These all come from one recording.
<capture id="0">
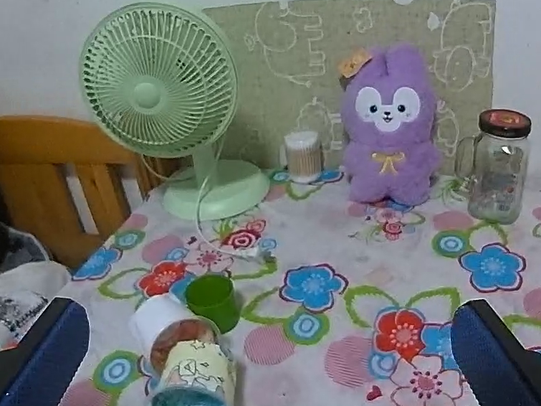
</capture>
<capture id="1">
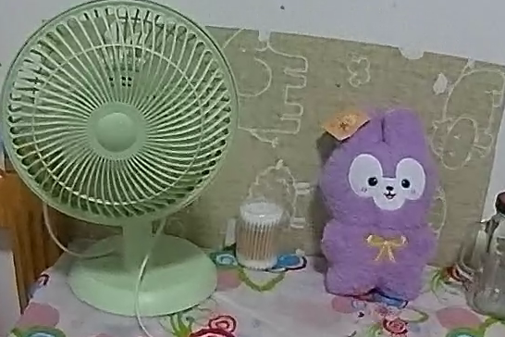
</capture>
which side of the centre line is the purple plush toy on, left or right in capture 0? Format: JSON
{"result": "right"}
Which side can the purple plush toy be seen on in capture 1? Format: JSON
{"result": "right"}
